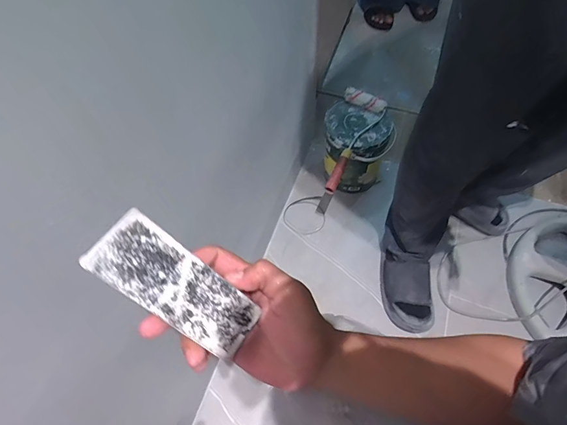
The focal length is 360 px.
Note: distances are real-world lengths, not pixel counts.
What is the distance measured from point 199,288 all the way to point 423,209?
1.735 feet

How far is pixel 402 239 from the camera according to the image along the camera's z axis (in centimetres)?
83.4

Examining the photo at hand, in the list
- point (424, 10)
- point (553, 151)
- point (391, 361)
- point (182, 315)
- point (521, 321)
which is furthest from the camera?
point (424, 10)

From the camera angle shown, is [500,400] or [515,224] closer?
[500,400]

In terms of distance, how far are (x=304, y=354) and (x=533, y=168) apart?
0.65 meters

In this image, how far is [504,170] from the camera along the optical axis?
0.70 m

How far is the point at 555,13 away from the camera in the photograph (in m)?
0.33

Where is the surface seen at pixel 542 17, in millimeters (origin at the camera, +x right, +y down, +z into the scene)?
(266, -201, 351)

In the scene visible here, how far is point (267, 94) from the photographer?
78.8 cm

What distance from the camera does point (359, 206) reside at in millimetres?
1027

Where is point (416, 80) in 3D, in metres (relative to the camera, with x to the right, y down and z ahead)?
(0.525, -0.522, 1.388)

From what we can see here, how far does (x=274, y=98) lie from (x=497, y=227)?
0.68 metres

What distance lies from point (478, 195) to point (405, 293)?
11.59 inches

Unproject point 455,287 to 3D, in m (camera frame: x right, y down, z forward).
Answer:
(0.436, 0.190, 0.885)

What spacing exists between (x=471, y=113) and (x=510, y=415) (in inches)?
13.40

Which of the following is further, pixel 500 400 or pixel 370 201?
pixel 370 201

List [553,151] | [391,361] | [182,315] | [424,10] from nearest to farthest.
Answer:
[182,315] < [391,361] < [553,151] < [424,10]

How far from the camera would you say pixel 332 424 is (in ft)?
1.17

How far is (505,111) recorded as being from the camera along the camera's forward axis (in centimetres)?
40.8

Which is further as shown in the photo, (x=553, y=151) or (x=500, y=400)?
(x=553, y=151)

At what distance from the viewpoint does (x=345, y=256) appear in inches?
37.20

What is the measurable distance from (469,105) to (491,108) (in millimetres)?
28

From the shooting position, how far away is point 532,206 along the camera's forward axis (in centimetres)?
97.7
